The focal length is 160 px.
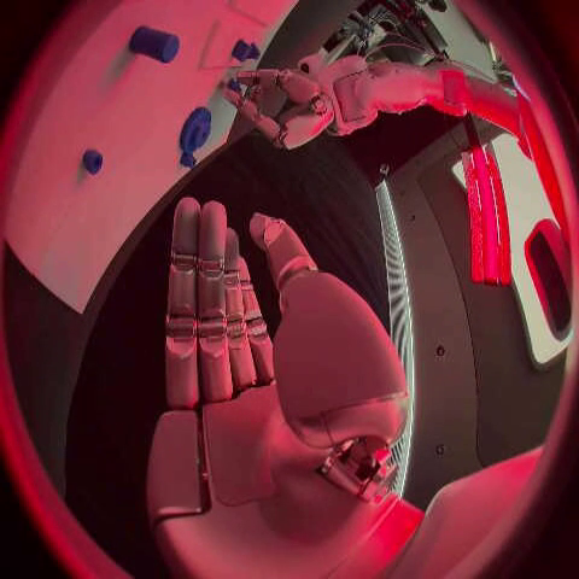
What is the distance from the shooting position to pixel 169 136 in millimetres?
134

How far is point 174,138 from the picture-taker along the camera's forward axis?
144mm

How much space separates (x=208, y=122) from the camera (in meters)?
0.17

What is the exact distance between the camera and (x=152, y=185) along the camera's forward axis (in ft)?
0.52

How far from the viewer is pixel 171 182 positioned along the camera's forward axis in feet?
0.67
